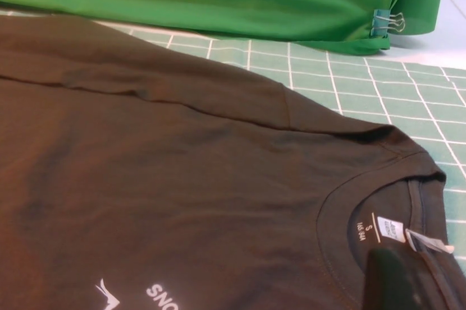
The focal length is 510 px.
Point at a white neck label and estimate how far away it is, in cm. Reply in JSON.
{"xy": [389, 229], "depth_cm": 37.0}
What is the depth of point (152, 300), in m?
0.296
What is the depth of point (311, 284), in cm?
32.2
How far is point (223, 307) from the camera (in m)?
0.298
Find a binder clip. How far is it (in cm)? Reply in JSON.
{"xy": [387, 23], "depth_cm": 63.3}
